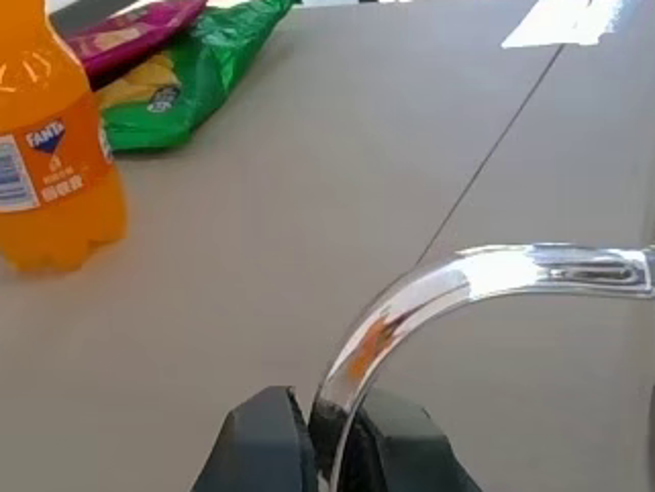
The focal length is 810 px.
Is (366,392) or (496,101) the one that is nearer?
(366,392)

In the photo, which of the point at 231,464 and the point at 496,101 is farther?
the point at 496,101

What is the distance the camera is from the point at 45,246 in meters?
0.34

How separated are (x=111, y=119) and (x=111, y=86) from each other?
0.03 meters

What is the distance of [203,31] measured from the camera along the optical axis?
514 millimetres

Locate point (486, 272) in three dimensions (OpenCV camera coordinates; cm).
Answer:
(1.6, 0.3, 8.6)

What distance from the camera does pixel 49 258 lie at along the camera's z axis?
0.34m

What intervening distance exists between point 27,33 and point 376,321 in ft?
0.88

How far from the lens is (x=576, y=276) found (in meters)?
0.09

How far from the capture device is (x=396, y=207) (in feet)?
1.12

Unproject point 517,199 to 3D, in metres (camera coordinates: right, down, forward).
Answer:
(0.073, -0.017, 0.328)

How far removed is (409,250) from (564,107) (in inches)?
5.47

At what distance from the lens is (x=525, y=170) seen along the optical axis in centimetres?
35.0

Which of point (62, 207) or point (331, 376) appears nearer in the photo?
point (331, 376)

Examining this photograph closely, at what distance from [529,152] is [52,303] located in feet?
0.70

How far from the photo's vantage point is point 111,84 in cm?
47.5

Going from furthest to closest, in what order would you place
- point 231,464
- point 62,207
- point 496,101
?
1. point 496,101
2. point 62,207
3. point 231,464

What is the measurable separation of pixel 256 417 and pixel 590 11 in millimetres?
492

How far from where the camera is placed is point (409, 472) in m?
0.07

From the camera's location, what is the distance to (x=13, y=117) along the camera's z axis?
1.005 feet

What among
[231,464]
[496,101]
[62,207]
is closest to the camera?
[231,464]

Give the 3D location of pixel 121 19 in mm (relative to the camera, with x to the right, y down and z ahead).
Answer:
(-142, -155, 559)
